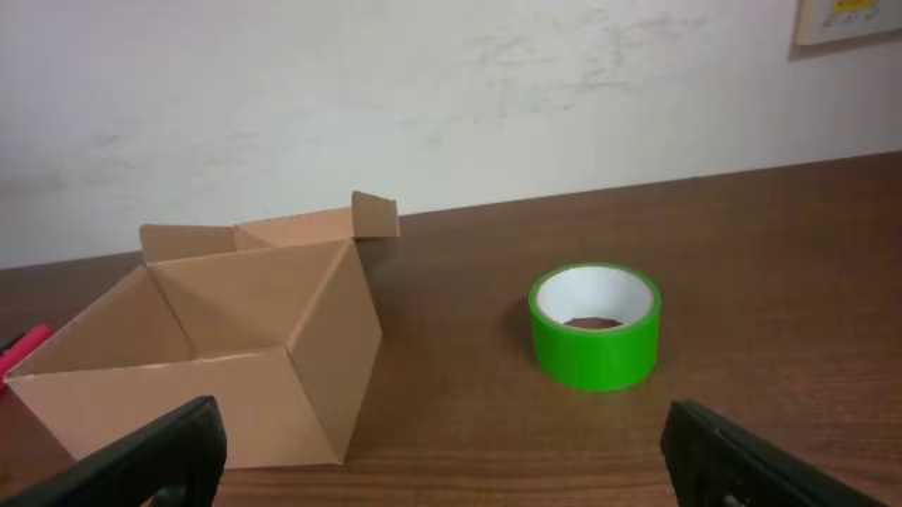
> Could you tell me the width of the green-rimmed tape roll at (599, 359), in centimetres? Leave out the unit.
8.0
